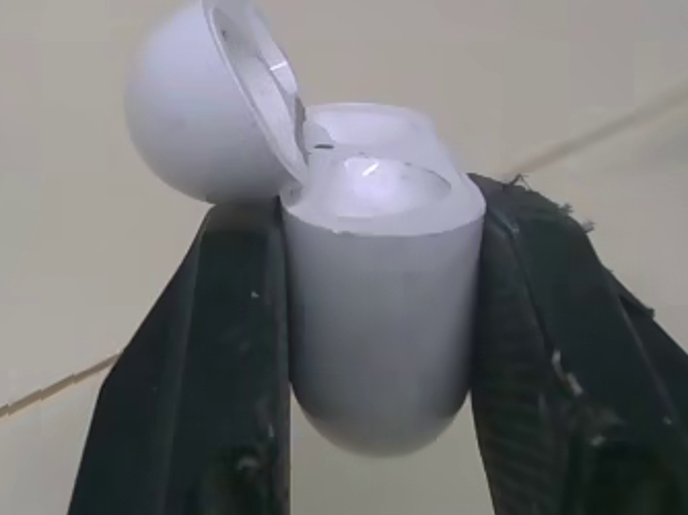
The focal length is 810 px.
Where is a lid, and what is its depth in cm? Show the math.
Pixel: (215, 114)
Endpoints: (165, 22), (264, 196)
Span in the image = sqrt((264 - 165)**2 + (196 - 22)**2) = 200 px
True span ~ 2.0 cm
Distance from the camera = focal length * true span / span in the image = 810 * 2.0 / 200 = 8.1 cm
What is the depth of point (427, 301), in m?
0.075
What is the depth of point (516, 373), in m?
0.069
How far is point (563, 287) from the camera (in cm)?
6.9
